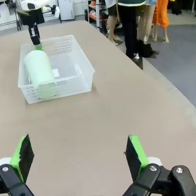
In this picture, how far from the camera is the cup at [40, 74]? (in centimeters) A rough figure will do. Approx. 50cm
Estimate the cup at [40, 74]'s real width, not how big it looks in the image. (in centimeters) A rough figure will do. Approx. 7cm
